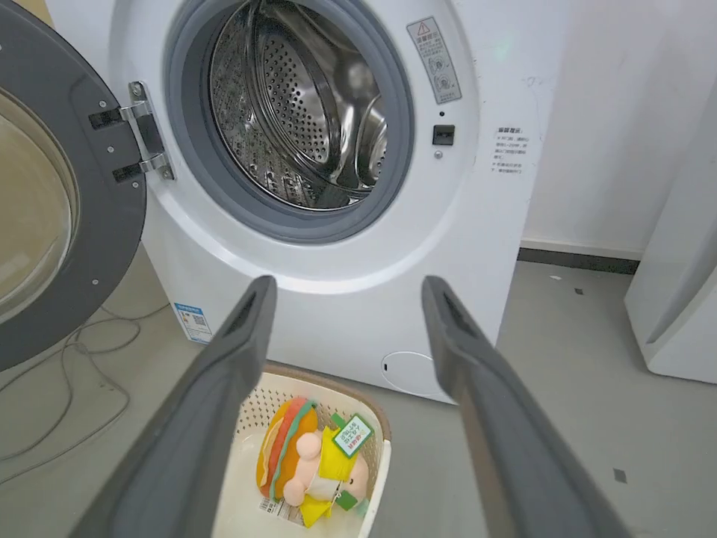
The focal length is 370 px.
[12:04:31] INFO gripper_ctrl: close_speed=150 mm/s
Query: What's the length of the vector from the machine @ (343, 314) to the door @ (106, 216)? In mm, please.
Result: 370
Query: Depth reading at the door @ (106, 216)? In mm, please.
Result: 489
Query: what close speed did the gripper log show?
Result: 150 mm/s
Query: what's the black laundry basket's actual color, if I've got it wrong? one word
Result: white
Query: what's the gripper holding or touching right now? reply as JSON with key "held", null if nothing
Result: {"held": null}
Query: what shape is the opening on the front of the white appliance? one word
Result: round
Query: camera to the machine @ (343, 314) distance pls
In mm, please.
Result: 586
